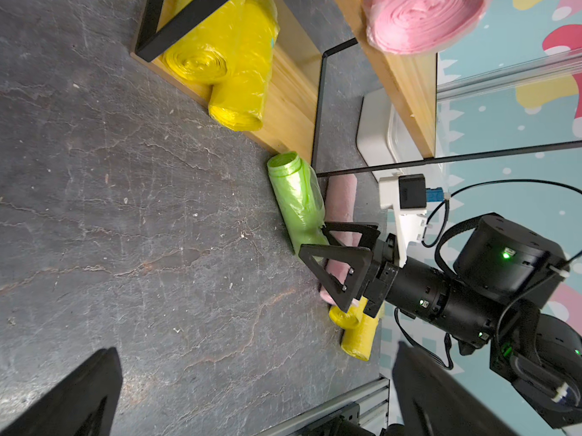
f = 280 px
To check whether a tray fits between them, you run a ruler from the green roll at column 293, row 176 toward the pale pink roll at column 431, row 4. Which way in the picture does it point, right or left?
Right.

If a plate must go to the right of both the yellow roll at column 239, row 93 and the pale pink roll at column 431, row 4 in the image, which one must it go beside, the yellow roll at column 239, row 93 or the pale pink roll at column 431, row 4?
The pale pink roll.

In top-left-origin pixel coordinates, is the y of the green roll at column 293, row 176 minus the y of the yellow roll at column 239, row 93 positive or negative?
Positive.

